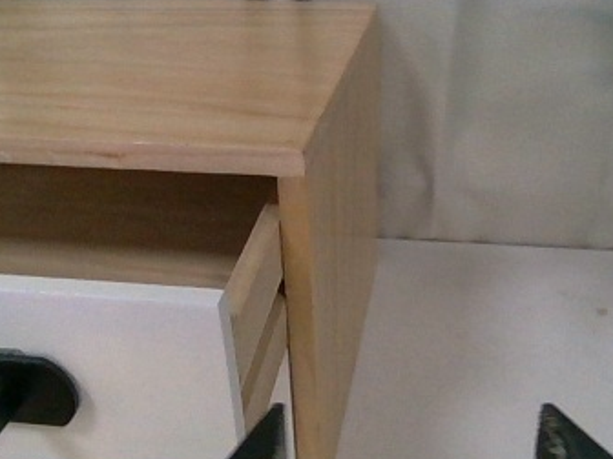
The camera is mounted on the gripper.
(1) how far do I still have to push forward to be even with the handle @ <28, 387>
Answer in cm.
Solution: 10.3 centimetres.
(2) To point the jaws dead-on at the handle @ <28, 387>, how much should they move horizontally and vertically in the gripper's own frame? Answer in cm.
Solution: Left by 10.7 centimetres / down by 8.1 centimetres.
